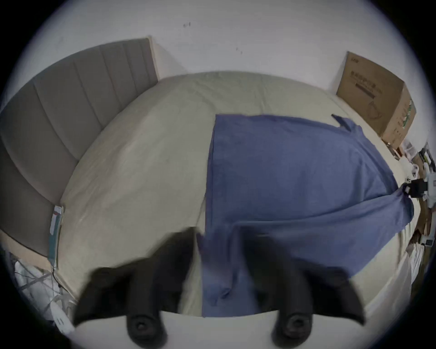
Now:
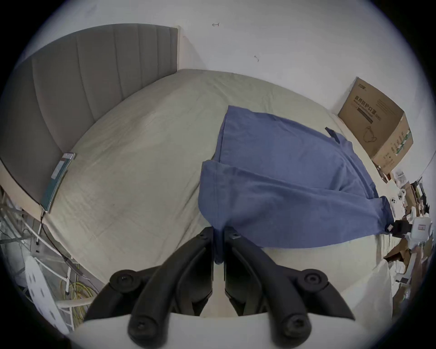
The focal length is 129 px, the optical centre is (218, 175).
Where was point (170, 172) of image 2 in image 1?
[153, 230]
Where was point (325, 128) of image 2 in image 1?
[332, 116]
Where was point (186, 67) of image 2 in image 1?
[166, 75]
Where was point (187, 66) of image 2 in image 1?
[167, 74]
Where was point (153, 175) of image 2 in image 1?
[137, 235]
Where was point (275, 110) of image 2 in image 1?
[272, 107]
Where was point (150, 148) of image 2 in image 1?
[129, 197]
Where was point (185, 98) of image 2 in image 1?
[165, 115]
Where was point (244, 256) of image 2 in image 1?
on the gripper
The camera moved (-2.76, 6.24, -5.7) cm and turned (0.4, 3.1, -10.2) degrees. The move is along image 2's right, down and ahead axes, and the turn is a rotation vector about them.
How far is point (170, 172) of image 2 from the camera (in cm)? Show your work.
Match in image 1: (153, 230)
Lens distortion: too large to triangulate
Estimated depth ≈ 20.1 cm
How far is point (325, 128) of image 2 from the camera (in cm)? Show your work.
Match in image 1: (332, 116)
Lens distortion: too large to triangulate
Estimated depth ≈ 43.1 cm
